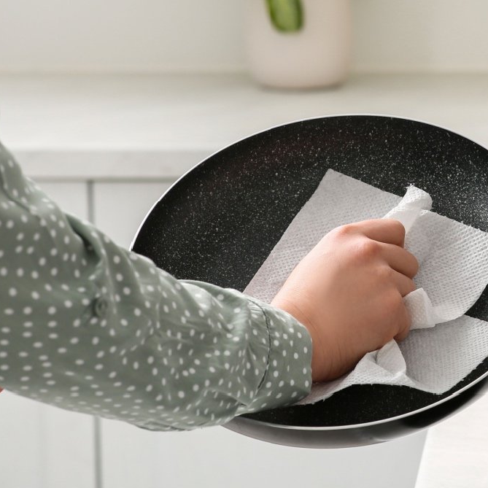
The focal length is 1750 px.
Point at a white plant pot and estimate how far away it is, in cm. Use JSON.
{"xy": [303, 45], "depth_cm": 225.4}
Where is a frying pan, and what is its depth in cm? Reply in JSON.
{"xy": [387, 160], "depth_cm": 125.4}
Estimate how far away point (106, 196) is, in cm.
195.6
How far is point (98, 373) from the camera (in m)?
1.025
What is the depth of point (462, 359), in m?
1.170
